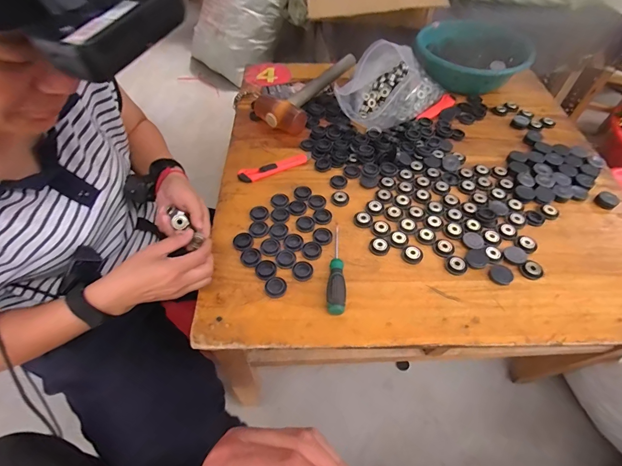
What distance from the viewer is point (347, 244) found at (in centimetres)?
55.0

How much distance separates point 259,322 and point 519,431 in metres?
0.782

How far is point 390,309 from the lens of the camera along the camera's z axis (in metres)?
0.487

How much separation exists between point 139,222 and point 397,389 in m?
0.732

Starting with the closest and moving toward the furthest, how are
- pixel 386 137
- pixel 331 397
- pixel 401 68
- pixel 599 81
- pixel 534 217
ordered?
pixel 534 217
pixel 386 137
pixel 401 68
pixel 331 397
pixel 599 81

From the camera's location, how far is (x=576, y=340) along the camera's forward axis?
460 mm

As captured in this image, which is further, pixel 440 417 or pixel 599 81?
pixel 599 81

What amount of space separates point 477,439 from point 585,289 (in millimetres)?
536

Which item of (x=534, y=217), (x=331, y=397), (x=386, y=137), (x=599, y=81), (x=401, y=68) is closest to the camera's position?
(x=534, y=217)

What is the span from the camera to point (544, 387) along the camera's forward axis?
872 mm

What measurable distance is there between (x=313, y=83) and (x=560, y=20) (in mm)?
1051

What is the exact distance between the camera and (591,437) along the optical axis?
2.618ft

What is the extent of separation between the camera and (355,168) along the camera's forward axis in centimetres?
65.2

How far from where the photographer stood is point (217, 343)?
1.498ft

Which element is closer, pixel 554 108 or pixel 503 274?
pixel 503 274

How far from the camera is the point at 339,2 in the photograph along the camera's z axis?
0.879m

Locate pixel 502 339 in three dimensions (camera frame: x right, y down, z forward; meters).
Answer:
(0.262, 0.146, 0.461)

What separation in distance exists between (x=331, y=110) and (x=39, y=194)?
0.556m

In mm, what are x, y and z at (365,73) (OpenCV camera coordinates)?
(123, -363, 765)

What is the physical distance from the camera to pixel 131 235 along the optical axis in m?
0.581

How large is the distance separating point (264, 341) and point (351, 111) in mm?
531

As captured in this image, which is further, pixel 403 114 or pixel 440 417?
pixel 440 417

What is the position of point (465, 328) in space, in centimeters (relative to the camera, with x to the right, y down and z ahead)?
(21.5, 13.4, 47.0)
